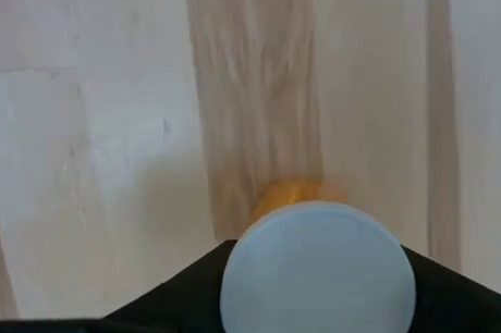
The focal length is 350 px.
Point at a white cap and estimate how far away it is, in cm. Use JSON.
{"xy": [317, 295], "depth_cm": 8.1}
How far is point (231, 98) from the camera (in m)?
0.138
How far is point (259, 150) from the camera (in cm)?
14.2
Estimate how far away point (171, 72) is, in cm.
13.4
